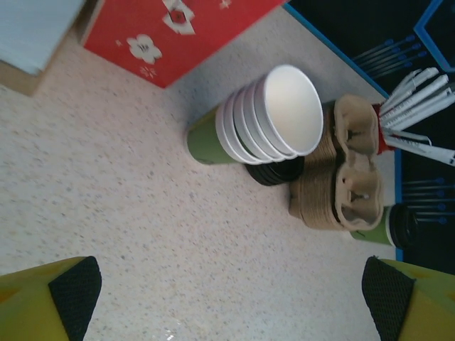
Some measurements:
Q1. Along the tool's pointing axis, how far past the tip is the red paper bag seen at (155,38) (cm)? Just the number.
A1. 24.2

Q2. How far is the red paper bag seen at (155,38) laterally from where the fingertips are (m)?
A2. 0.079 to the left

